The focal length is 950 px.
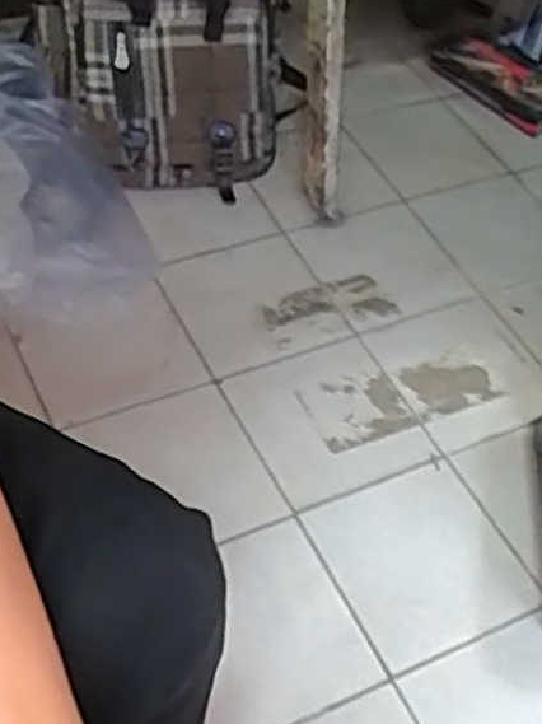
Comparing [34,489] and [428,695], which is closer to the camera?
[34,489]

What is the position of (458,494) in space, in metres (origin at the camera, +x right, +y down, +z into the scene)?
(0.206, 0.146, 1.046)

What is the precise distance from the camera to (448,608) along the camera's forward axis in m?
0.954

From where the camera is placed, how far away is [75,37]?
1.147 m

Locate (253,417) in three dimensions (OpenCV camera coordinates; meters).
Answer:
(-0.020, 0.064, 1.078)

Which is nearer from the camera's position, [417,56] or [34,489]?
[34,489]

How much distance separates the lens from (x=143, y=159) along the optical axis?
47.10 inches

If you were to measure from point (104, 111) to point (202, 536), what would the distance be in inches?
32.74

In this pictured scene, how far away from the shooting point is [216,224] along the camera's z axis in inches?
48.45

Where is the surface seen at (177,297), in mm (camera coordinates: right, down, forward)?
(-113, -78, 1142)

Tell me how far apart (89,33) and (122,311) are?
1.128 feet

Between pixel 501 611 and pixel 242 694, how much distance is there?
28.0 centimetres

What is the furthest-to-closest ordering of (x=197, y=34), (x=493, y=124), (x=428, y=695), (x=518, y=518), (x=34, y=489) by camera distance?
(x=493, y=124) → (x=197, y=34) → (x=518, y=518) → (x=428, y=695) → (x=34, y=489)

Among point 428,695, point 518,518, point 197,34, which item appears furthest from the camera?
point 197,34

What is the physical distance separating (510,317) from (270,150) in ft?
1.278

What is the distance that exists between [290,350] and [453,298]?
238 millimetres

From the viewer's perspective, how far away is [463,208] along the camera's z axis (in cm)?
133.7

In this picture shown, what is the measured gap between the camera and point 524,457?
1.090 m

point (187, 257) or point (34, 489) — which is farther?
point (187, 257)

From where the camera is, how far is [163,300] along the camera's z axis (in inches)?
44.71

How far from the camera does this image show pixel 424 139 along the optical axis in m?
1.367

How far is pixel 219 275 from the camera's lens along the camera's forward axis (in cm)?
118.3

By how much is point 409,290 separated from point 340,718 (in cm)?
56.5
